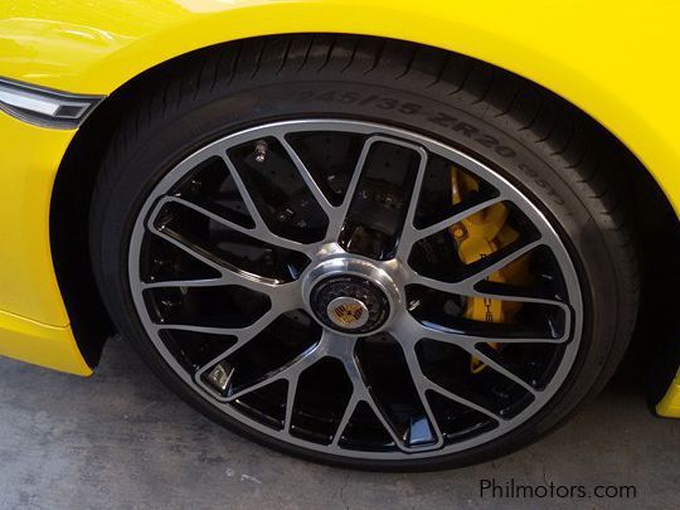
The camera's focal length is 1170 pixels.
How wide does the chrome wheel rim measure? No need to be exact. -> 0.6m
How wide should I open the fingers to get around the wheel center cap near (349, 304)? No need to be exact. -> 0.1m
Where along the depth axis is the yellow brake caliper, counting from the camera? No need to be exact. -> 1.4m
